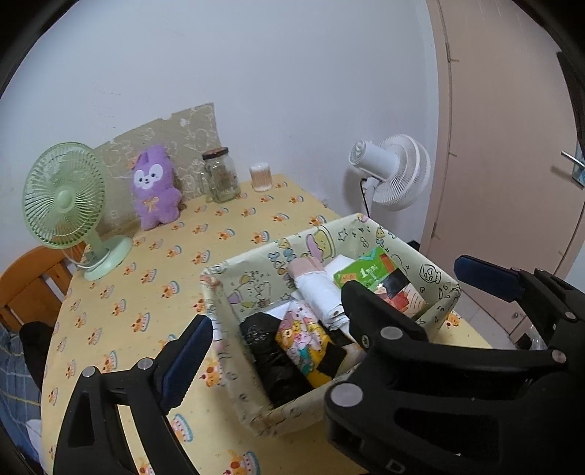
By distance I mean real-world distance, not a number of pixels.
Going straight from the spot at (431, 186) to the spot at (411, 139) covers 59.6 centimeters.
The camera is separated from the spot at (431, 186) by 106.6 centimeters.
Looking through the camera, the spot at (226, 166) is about 52.7 centimeters away.
